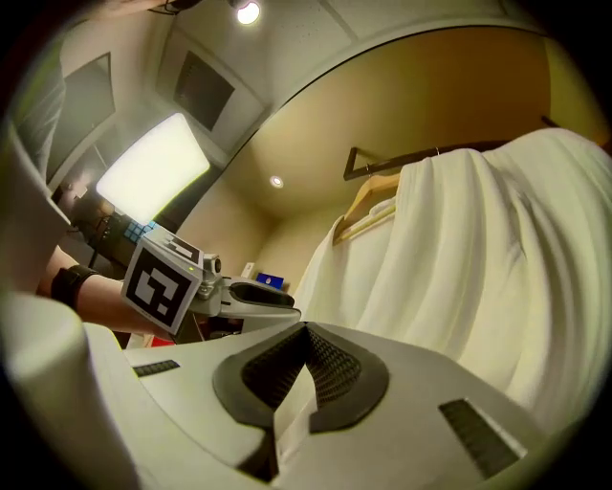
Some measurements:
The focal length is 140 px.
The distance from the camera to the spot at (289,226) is 40.5 in.
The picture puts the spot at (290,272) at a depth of 30.3 in.
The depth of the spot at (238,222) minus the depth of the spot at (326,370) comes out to 35.8 in.
